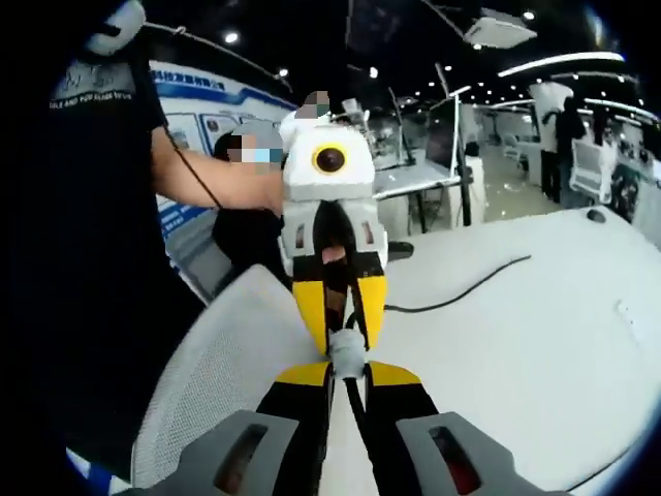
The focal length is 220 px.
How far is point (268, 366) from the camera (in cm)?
28.9
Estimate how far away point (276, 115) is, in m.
2.682
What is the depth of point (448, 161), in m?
0.517
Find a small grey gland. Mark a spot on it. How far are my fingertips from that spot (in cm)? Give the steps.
Where the fingertips would meet: pixel (346, 356), depth ≈ 12.5 cm
Small grey gland: pixel (347, 357), depth ≈ 11.3 cm
Forward = object depth − fingertip depth = 11.3 − 12.5 = -1.2 cm
Right of the fingertips ≈ 0.0 cm
Down from the fingertips ≈ -0.6 cm
Total distance = √(forward² + right² + down²) = √((-1.2)² + 0.0² + (-0.6)²) = 1.3 cm
